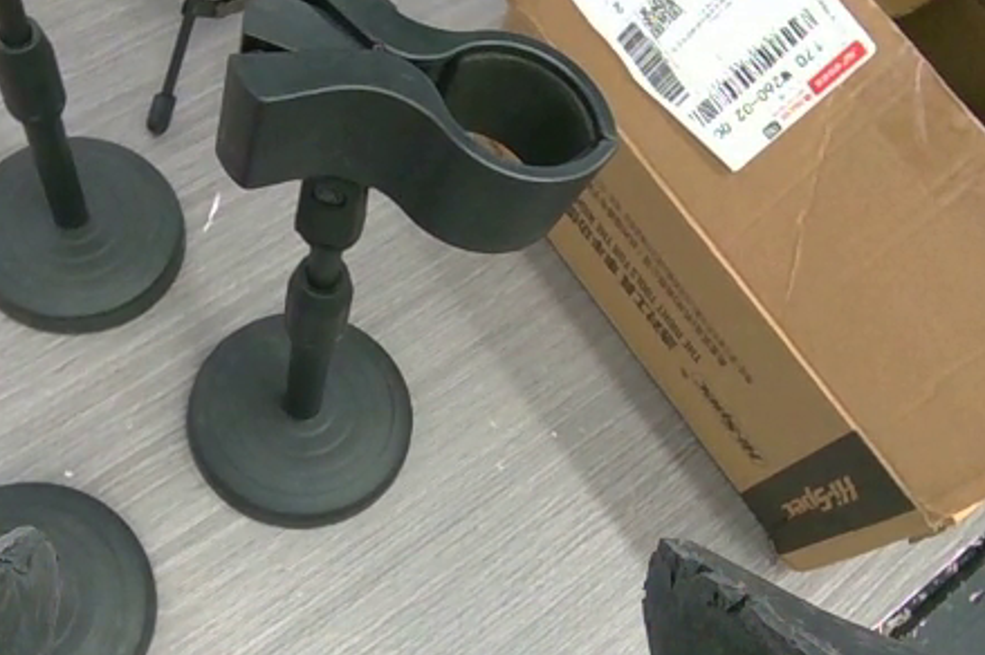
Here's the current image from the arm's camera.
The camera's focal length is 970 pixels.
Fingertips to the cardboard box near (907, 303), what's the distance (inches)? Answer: 11.6
